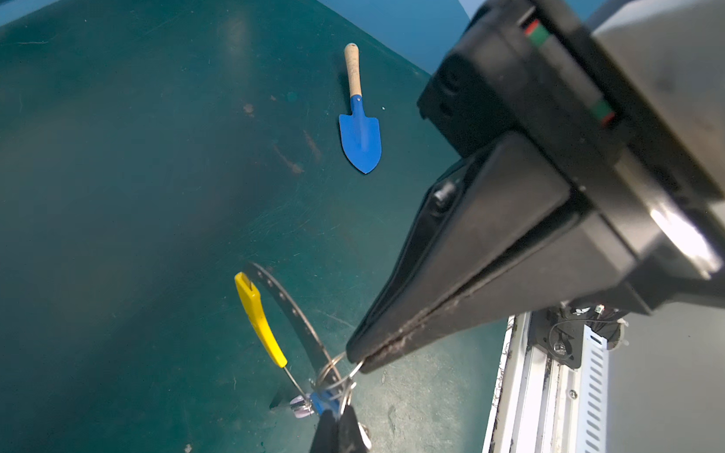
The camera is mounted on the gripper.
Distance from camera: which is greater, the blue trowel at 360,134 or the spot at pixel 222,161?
the blue trowel at 360,134
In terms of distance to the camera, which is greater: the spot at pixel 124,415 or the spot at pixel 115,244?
the spot at pixel 115,244
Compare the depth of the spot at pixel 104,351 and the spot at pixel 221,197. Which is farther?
the spot at pixel 221,197
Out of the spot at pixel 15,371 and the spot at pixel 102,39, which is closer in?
the spot at pixel 15,371
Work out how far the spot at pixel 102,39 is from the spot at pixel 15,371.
roughly 36.5 cm
